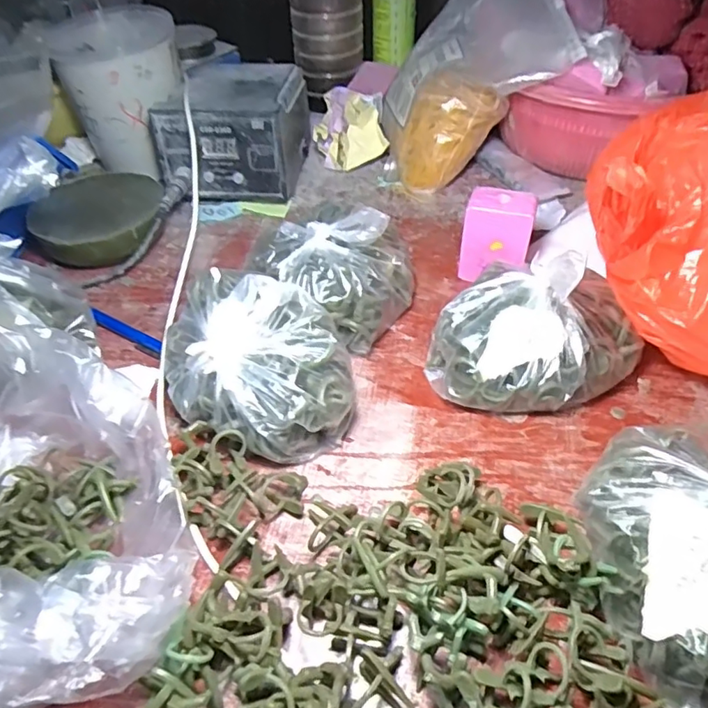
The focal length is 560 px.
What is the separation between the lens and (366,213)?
14.31 inches

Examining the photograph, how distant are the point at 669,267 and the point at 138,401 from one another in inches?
12.68

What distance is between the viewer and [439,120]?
50.6 centimetres

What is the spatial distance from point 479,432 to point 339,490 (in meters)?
0.097

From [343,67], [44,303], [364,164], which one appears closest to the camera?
[44,303]

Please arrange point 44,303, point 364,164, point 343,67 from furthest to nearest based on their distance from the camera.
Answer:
1. point 343,67
2. point 364,164
3. point 44,303

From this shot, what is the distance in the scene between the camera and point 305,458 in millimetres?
337

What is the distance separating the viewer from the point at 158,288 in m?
0.455

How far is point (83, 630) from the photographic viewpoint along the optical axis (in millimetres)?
224

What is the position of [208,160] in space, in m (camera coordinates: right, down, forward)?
(-0.130, -0.173, 0.497)

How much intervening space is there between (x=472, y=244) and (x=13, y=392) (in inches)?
12.72

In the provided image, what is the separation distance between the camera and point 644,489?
0.270m

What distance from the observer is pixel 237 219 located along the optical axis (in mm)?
521

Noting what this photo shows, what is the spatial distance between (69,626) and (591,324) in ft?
1.054

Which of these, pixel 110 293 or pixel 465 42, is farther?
pixel 465 42

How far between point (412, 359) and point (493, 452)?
9.0 centimetres

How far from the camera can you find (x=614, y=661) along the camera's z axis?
0.249 m

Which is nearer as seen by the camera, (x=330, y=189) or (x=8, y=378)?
(x=8, y=378)

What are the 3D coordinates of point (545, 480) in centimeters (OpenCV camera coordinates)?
(11.3, 7.5, 32.9)

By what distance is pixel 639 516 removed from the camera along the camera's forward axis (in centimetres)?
26.2

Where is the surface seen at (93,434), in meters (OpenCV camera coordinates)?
(-0.155, 0.048, 0.330)

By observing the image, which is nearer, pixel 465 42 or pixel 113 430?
pixel 113 430

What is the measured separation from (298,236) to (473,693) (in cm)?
29.5
